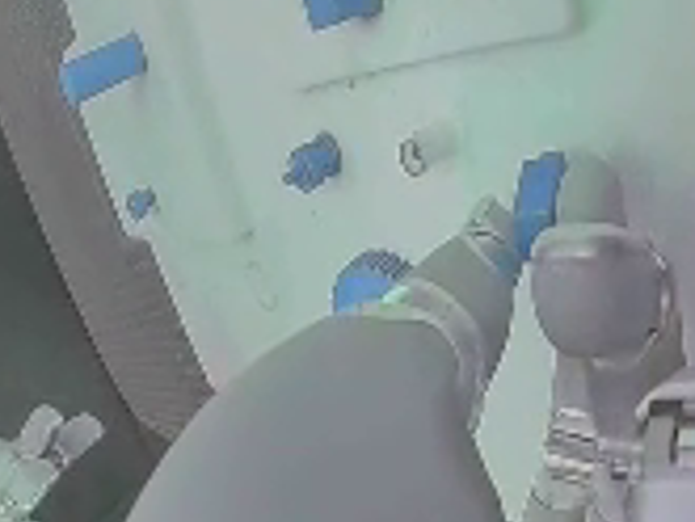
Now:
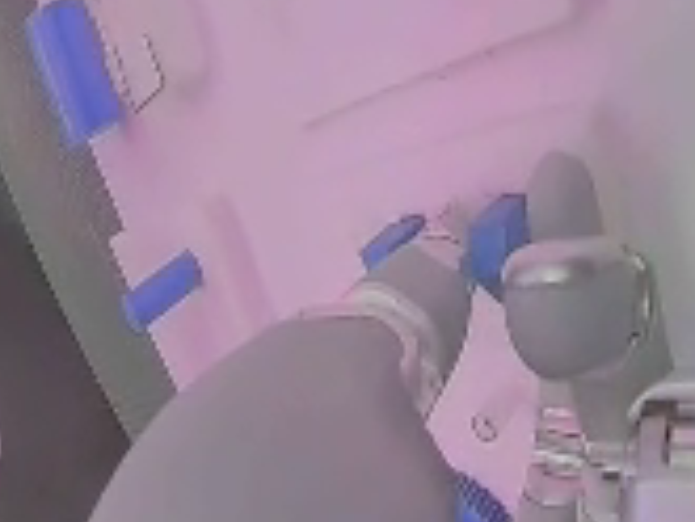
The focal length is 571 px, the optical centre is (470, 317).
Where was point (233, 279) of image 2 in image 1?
[176, 64]
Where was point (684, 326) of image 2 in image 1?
[627, 11]
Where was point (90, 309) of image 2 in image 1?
[45, 156]
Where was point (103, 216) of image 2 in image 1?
[60, 38]
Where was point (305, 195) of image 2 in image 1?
out of view
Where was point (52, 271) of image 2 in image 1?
[11, 123]
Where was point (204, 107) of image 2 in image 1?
out of view
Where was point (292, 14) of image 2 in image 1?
out of view
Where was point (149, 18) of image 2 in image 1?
out of view
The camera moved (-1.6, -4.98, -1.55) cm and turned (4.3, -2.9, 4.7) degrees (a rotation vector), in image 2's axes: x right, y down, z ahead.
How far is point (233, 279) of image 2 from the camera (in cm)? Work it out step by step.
In image 1: (176, 64)
Lens distortion: too large to triangulate
Estimated depth ≈ 24.4 cm
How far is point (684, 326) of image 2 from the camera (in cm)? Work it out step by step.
In image 1: (627, 11)
Lens distortion: too large to triangulate
Estimated depth ≈ 13.3 cm
